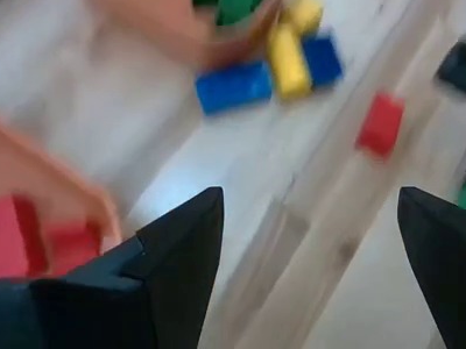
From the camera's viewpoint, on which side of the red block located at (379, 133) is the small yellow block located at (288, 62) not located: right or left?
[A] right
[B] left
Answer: A
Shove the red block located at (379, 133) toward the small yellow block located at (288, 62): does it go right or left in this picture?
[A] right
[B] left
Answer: B
